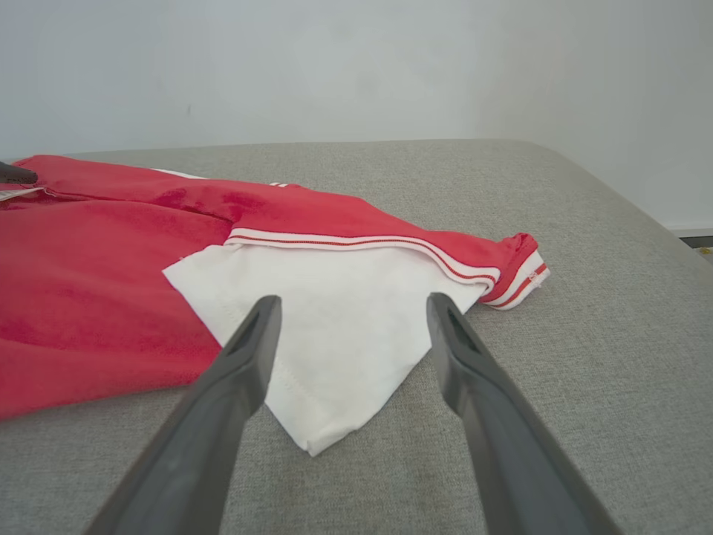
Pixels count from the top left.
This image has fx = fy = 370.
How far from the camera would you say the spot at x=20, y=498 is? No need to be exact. approx. 14 centimeters
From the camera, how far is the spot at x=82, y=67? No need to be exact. approx. 54 centimeters
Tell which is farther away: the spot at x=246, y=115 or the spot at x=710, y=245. the spot at x=710, y=245
